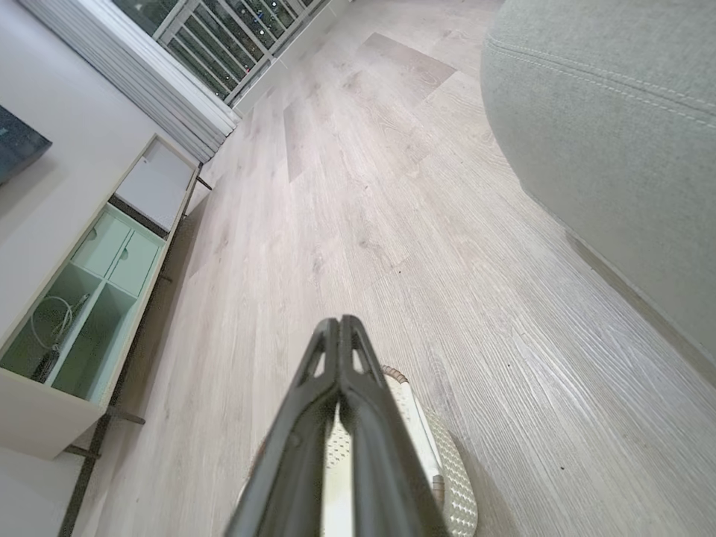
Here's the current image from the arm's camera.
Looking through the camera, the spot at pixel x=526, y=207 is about 27.5 inches away.
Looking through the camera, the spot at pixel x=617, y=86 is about 9.5 inches away.
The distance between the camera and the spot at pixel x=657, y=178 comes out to 8.9 inches.
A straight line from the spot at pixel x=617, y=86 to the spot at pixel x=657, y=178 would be 2.6 inches long.
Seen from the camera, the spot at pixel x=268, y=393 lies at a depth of 35.1 inches.
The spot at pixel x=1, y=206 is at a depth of 57.5 inches.
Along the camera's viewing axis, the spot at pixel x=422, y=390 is 24.4 inches out.
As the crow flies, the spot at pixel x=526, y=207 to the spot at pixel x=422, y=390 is 15.0 inches.
